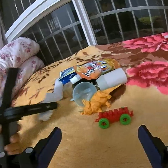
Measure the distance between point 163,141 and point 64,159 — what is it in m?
0.16

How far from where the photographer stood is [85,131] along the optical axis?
189 millimetres

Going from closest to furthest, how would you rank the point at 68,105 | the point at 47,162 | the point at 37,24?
the point at 47,162 < the point at 68,105 < the point at 37,24

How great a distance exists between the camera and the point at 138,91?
241 millimetres

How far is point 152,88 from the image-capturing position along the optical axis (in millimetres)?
227

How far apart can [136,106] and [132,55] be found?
0.30m

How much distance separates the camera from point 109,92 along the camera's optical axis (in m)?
0.26

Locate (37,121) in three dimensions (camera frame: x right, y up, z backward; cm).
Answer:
(-13.5, -10.1, -27.3)

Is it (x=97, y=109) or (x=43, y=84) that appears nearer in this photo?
(x=97, y=109)

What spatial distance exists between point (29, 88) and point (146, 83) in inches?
21.62

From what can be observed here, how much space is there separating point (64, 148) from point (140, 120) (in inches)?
5.78

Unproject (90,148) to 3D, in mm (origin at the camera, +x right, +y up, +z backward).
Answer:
(8, -103, -153)

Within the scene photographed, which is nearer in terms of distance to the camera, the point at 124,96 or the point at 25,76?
the point at 124,96

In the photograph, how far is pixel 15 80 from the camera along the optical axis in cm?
18.5

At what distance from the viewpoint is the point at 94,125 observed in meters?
0.20

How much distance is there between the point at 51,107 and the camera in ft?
0.81

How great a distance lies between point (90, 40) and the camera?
637mm
